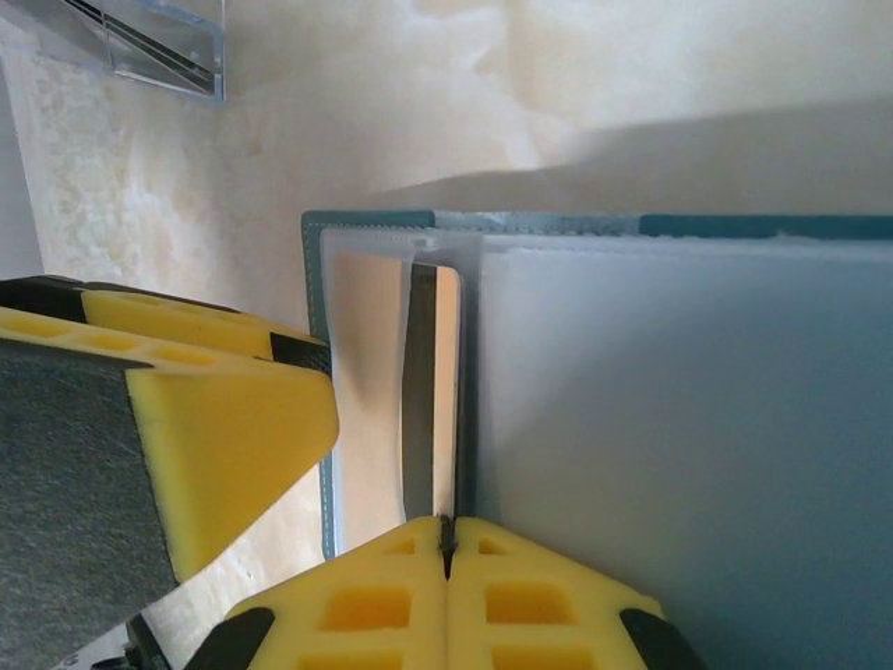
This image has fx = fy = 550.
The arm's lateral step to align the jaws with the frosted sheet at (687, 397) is 3.1 cm right.
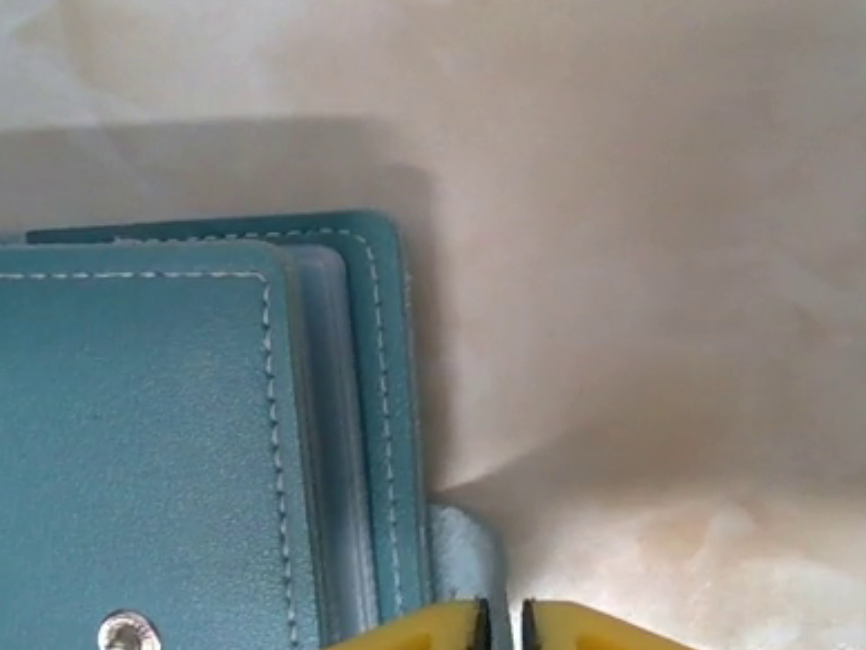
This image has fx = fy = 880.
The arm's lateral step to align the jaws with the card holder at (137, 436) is 4.6 cm left.
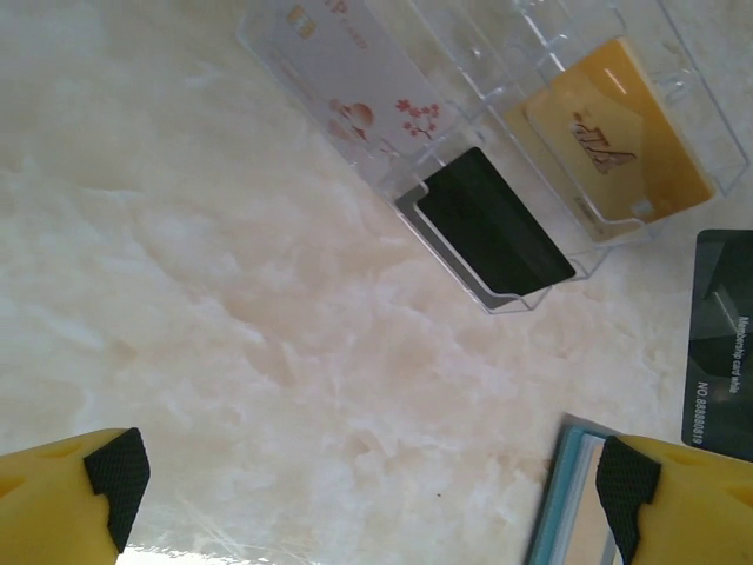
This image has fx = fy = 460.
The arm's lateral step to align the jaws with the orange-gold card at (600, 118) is 9.8 cm right.
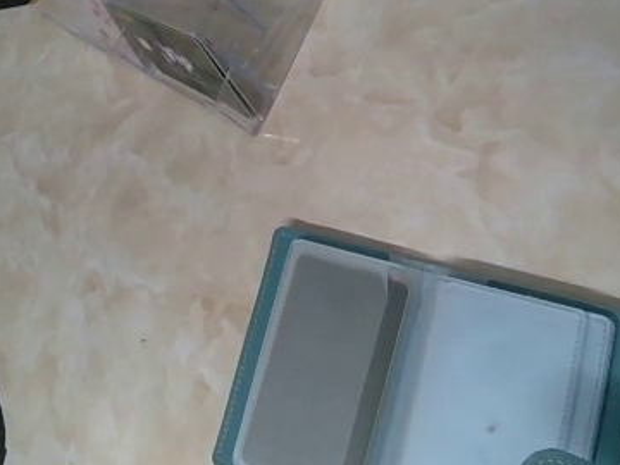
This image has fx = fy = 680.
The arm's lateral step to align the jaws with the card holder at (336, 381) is 0.3 cm right.
